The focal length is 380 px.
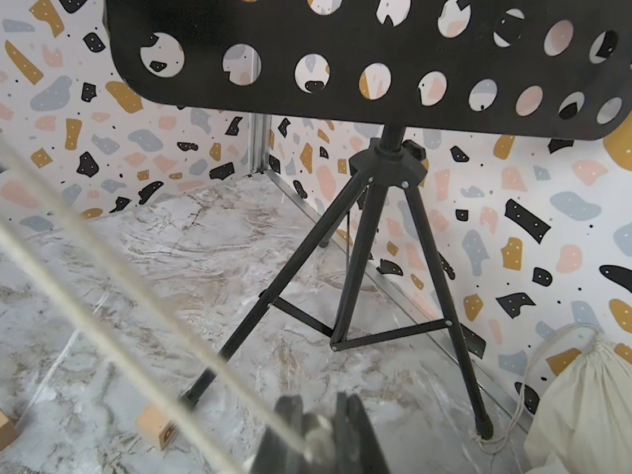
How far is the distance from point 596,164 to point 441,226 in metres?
0.198

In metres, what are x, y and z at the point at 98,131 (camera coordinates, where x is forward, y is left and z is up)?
(0.618, 0.359, 0.164)

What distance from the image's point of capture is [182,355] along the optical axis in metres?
0.474

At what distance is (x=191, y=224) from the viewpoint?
646mm

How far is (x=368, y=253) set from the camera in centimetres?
39.1

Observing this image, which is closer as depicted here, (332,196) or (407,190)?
(407,190)

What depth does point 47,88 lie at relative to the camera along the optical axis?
544mm

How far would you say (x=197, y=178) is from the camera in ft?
2.547

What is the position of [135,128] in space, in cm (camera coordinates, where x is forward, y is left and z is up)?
(65.1, 31.3, 17.9)

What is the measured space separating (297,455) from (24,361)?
1.625ft

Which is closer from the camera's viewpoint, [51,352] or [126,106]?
[51,352]

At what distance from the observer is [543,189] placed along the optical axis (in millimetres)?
408

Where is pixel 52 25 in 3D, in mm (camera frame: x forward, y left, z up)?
(506, 364, 273)

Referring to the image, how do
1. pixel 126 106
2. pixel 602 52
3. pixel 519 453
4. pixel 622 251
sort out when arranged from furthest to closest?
pixel 126 106, pixel 519 453, pixel 622 251, pixel 602 52

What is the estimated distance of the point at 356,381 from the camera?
481 millimetres

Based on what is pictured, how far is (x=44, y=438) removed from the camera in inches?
15.51

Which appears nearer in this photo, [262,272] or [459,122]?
[459,122]

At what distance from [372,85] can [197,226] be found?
470mm

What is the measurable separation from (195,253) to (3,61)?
35.2cm

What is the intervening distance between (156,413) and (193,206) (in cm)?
36.3

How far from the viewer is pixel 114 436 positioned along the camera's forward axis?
15.86 inches

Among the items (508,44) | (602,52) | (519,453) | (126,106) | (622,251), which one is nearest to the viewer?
(508,44)

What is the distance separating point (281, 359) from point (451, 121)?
340 millimetres
